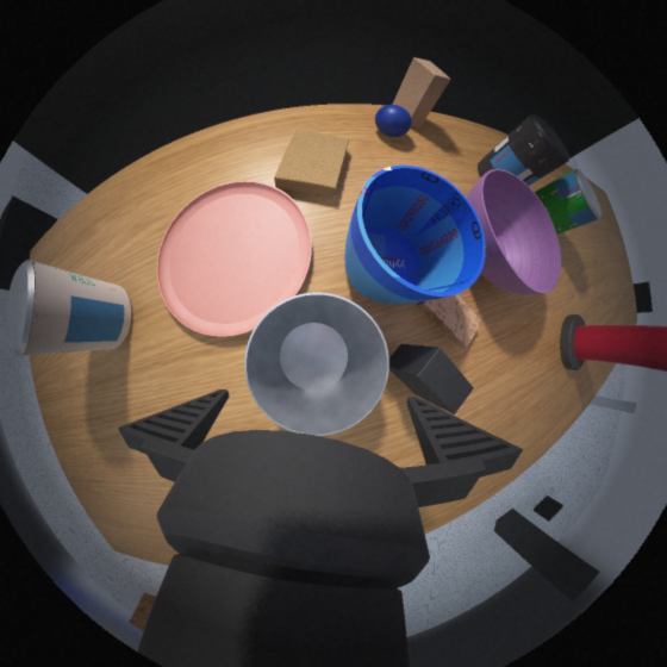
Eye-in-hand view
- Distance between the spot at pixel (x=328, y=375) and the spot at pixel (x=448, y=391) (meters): 0.095
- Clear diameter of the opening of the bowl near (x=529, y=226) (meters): 0.124
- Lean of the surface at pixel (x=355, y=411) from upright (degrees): 3
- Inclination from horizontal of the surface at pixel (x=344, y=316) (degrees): 78
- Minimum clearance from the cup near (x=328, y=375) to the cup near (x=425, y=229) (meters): 0.018
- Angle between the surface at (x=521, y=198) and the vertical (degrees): 7
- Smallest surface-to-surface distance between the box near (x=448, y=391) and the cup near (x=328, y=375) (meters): 0.019
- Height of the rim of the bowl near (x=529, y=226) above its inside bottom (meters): 0.065
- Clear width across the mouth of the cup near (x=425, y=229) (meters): 0.081
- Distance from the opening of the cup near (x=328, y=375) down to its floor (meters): 0.059
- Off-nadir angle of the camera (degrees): 7
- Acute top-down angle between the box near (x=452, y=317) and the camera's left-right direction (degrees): 39
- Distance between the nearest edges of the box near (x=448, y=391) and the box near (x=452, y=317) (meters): 0.037
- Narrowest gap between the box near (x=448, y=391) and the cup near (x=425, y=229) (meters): 0.030
